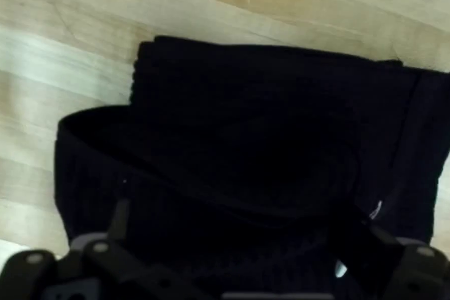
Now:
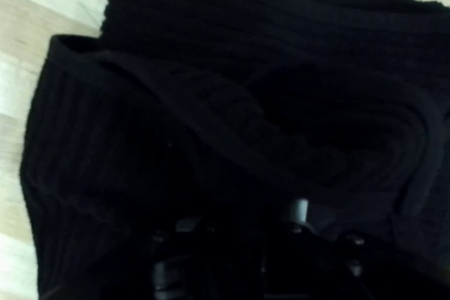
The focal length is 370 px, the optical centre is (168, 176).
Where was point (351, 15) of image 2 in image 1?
[327, 86]
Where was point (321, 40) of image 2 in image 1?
[304, 107]
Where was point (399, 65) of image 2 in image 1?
[368, 122]
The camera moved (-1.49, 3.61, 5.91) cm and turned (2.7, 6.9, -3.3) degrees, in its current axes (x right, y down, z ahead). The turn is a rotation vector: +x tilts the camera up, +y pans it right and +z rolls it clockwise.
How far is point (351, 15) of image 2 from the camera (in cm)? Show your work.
In image 1: (327, 86)
Lens distortion: small
With the camera's turn undone = (327, 86) rotated by (-2.7, -6.9, 3.3) degrees = (279, 115)
Parallax in y = 115 - 15 = 100 px
Pixels from centre = 115 - 176 = -61 px
Depth = (focal length * move down - pixels from centre * move ahead) / parallax = (370 * 3.61 - (-61) * 5.91) / 100 = (1335.7 - (-360.51)) / 100 = 1696.21 / 100 = 17.0 cm
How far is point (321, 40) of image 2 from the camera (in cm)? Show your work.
In image 1: (304, 107)
Lens distortion: small
With the camera's turn undone = (304, 107) rotated by (-2.7, -6.9, 3.3) degrees = (258, 133)
Parallax in y = 133 - 40 = 93 px
Pixels from centre = 133 - 176 = -43 px
Depth = (focal length * move down - pixels from centre * move ahead) / parallax = (370 * 3.61 - (-43) * 5.91) / 93 = (1335.7 - (-254.13)) / 93 = 1589.83 / 93 = 17.1 cm
